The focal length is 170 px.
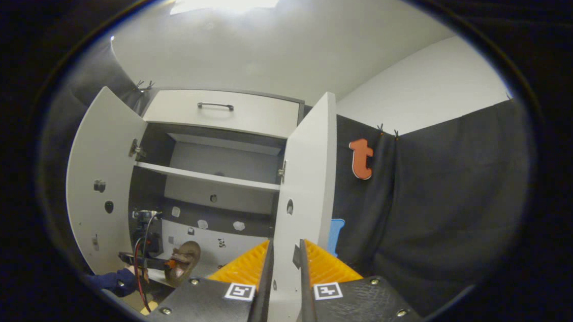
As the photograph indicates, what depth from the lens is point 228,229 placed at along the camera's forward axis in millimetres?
608

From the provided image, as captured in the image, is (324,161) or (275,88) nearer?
(324,161)

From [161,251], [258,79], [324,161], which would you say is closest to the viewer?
[324,161]

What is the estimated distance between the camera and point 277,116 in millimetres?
484

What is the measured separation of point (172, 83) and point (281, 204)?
2.800 metres

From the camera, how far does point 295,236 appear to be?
0.764 ft

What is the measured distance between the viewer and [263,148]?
0.645 metres

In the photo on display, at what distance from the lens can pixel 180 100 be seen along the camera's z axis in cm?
42.3

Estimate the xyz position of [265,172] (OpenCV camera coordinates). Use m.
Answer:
(-0.094, 0.056, 0.725)

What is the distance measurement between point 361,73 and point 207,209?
2.296m

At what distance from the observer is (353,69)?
5.468 feet

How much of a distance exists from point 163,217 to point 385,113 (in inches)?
74.38

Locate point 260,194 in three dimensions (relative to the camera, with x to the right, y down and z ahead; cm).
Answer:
(-11.3, 16.2, 68.4)

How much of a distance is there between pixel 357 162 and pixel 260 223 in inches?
24.72

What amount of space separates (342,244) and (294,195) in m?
0.678

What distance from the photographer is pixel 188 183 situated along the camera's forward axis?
0.621 metres

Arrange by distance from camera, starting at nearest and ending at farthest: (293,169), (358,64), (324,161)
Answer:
(324,161) → (293,169) → (358,64)

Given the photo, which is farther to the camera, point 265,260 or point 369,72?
point 369,72

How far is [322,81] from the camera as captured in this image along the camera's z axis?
6.652 ft

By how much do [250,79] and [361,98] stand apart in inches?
60.40

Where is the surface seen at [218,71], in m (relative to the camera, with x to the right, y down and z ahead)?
(-0.918, -1.407, 1.807)

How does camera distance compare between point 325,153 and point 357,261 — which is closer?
point 325,153

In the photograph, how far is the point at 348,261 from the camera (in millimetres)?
710
